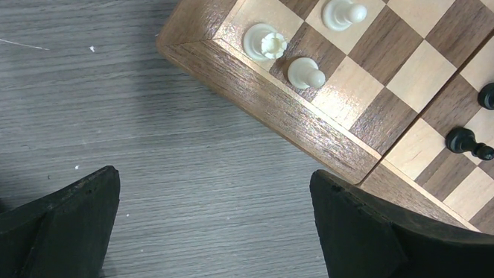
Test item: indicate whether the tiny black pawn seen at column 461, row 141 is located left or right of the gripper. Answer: Right, judging by the image.
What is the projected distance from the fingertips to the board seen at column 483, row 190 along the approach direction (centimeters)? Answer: 2.3 centimeters from the fingertips.
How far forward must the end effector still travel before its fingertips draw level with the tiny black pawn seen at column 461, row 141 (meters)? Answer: About 0.032 meters, forward only.
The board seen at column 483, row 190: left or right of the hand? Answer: Confirmed: right.
